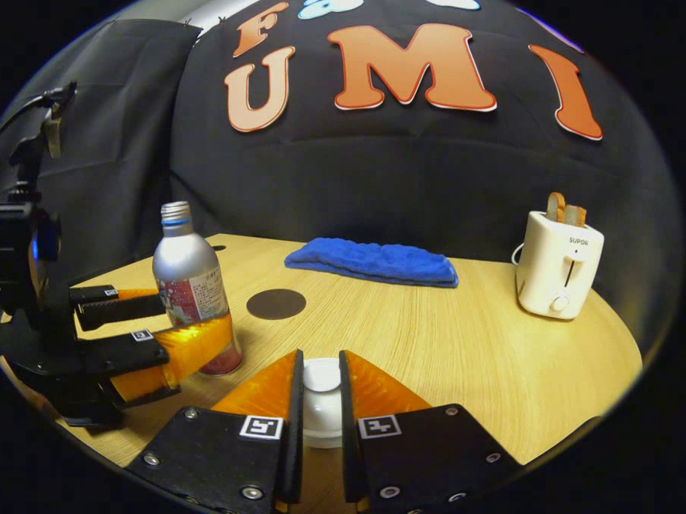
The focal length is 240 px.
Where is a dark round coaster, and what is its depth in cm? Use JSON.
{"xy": [276, 303], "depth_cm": 38.7}
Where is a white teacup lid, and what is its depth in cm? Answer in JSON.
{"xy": [322, 420], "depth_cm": 9.0}
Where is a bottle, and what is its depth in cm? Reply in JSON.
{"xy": [191, 287], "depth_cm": 17.8}
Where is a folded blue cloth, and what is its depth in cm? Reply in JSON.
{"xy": [372, 261], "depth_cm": 48.6}
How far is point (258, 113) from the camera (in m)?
0.600
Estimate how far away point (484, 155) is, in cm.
37.2
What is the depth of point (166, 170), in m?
0.846
